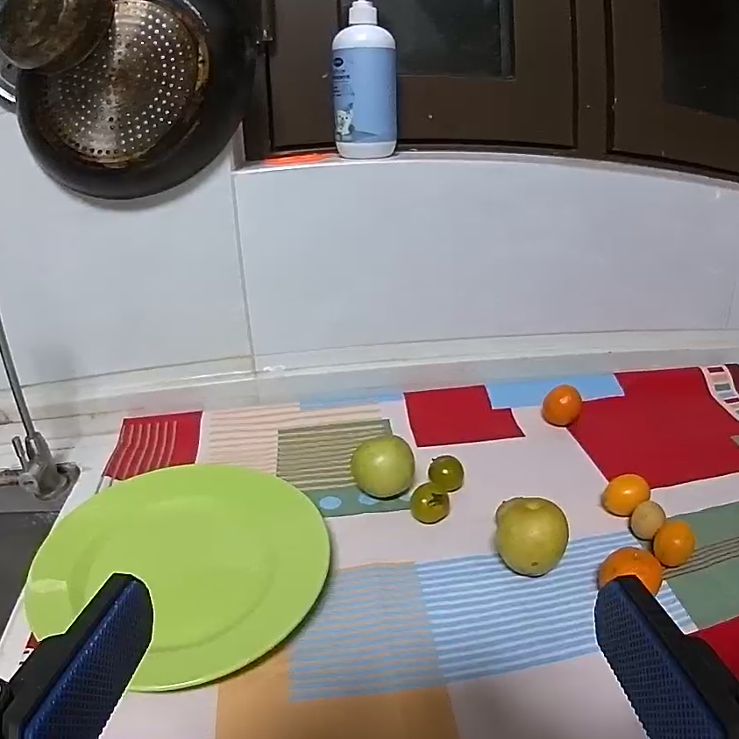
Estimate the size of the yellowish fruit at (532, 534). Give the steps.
Actual span ≈ 5.2 cm
Edge pixels: (532, 497), (532, 576)
Apparent span = 576 − 497 = 79 px
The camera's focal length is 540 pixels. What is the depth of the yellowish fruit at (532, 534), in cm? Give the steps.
Distance = focal length × actual span / apparent span = 540 × 5.2 / 79 = 35.5 cm
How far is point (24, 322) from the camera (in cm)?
48.3
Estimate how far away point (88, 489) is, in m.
0.447
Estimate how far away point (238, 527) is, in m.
0.392
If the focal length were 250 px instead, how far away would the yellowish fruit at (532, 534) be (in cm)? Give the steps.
Distance = focal length × actual span / apparent span = 250 × 5.2 / 79 = 16.5 cm
